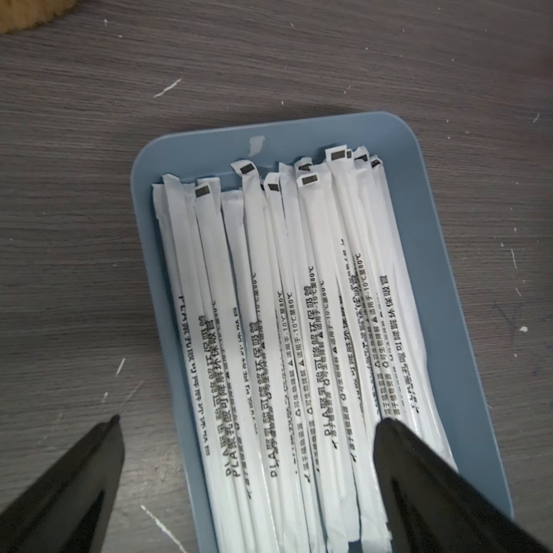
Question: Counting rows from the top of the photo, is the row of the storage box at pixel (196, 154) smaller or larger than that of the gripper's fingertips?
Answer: Smaller

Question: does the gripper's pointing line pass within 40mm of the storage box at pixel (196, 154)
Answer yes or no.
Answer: No

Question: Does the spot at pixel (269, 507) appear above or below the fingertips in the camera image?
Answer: Below

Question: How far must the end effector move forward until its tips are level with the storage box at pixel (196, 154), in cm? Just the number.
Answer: 13.6

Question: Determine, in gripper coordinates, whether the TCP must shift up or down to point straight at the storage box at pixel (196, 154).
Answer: up

